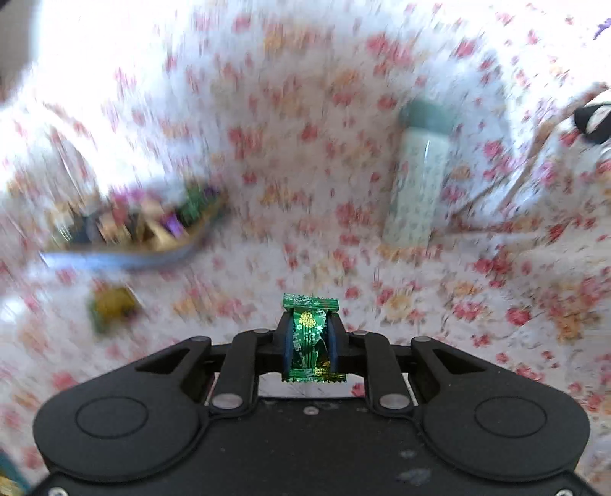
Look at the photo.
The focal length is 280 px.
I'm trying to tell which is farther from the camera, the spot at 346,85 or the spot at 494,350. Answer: The spot at 346,85
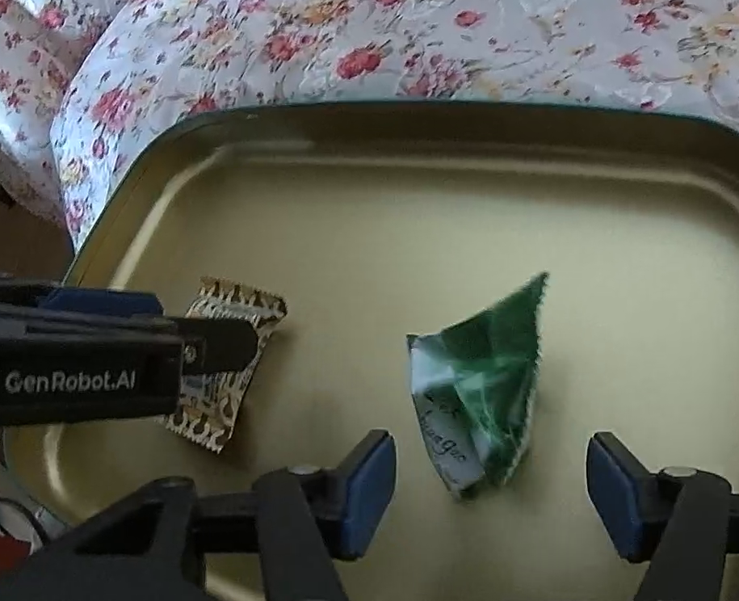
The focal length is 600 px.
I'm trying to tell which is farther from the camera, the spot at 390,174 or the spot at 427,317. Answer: The spot at 390,174
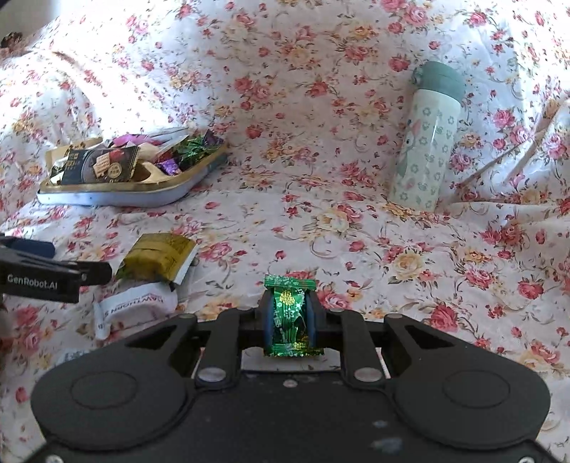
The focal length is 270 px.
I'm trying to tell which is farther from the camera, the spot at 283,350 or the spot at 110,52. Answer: The spot at 110,52
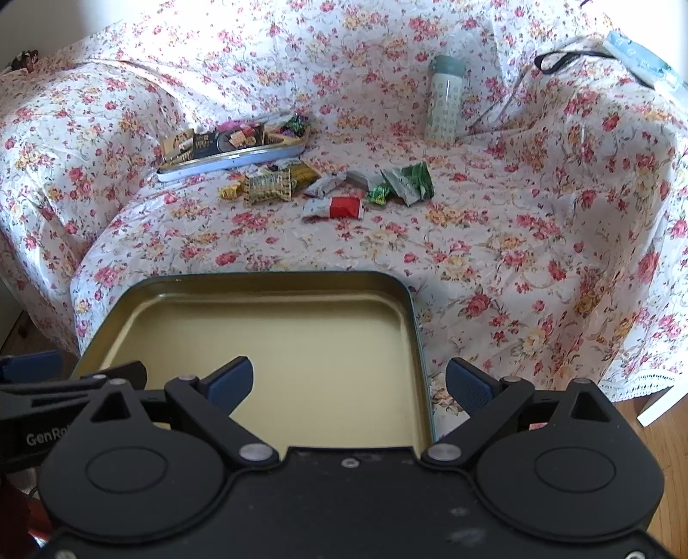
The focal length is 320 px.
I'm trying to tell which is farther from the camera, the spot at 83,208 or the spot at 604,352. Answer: The spot at 83,208
